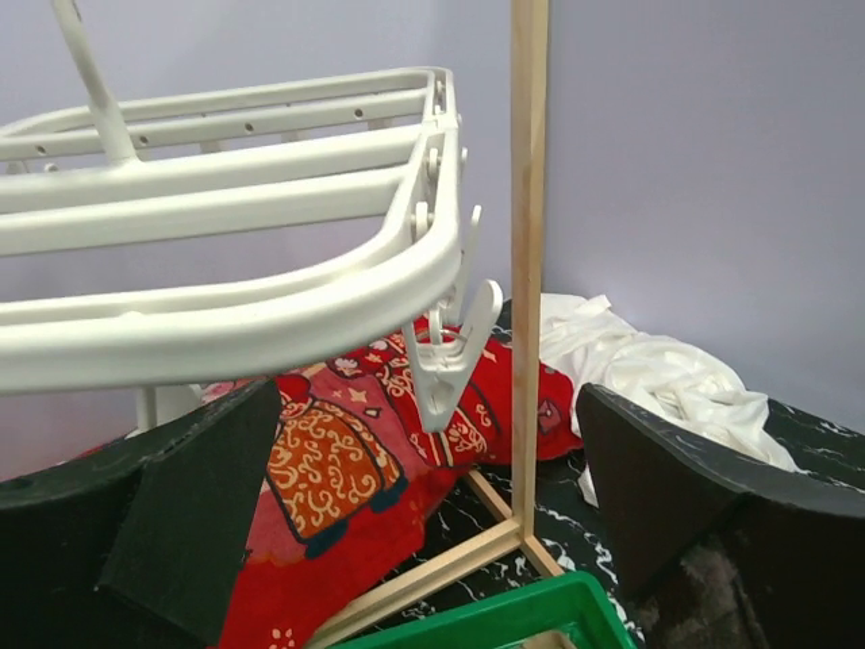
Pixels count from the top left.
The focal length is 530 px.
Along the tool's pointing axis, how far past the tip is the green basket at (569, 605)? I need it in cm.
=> I'd say 3.7 centimetres.
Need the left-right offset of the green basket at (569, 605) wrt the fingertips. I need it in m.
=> 0.126 metres to the right to line up with the green basket at (569, 605).
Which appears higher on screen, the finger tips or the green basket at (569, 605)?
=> The finger tips are higher in the image.
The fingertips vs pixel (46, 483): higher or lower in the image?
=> The fingertips are higher in the image.
